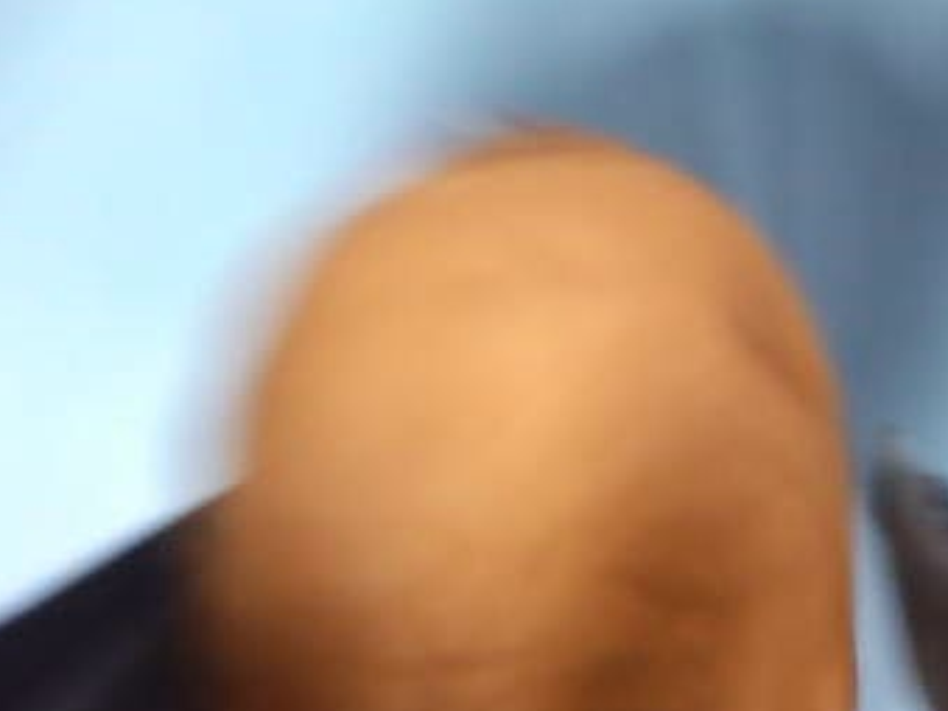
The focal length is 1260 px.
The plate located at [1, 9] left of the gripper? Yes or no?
yes

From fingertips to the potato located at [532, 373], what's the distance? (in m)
0.044 metres

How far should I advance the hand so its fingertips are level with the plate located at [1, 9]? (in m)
0.013 metres

